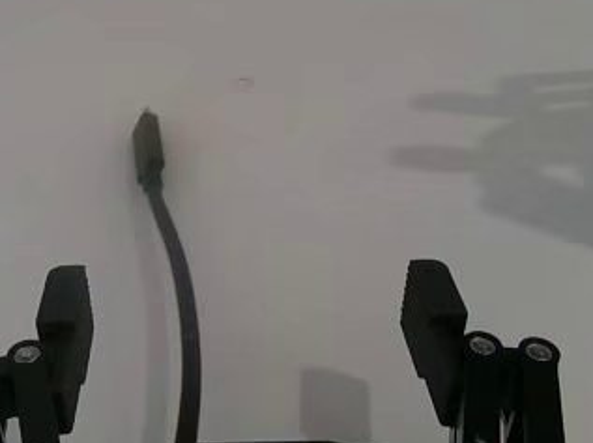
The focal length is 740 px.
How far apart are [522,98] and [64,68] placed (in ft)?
0.611

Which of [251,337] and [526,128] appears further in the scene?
[526,128]

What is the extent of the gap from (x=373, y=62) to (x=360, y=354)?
135mm

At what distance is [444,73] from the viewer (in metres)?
0.289

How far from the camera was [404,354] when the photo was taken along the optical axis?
0.206 meters

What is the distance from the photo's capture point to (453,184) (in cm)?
24.8

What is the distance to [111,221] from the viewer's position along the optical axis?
0.246 meters

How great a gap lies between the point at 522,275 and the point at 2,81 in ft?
0.733

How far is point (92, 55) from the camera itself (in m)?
0.315

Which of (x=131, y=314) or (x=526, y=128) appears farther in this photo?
(x=526, y=128)

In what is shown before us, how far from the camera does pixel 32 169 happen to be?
0.266 m

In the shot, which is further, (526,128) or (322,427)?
(526,128)

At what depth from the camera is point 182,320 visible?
0.711 feet

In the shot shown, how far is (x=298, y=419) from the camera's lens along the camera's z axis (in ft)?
0.636

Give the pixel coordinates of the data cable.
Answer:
(182, 307)

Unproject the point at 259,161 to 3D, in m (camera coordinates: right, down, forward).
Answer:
(-0.014, -0.021, 0.262)

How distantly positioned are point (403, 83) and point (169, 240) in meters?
0.112

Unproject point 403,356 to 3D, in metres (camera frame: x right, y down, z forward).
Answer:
(0.029, 0.037, 0.205)
